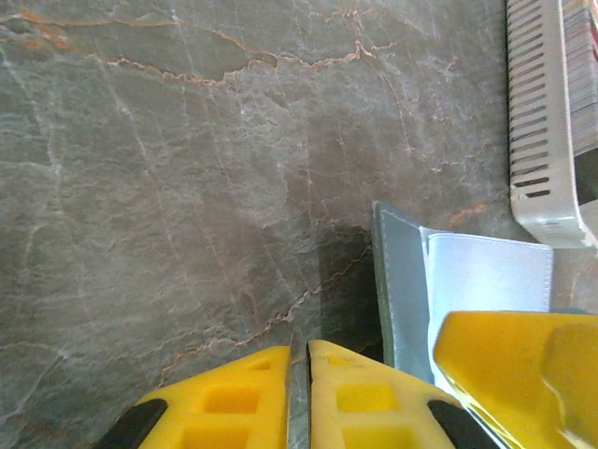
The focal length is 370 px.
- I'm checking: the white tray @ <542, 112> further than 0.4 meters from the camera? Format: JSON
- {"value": false}
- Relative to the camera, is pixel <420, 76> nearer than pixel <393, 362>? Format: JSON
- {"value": false}
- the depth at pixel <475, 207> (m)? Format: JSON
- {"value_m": 0.226}
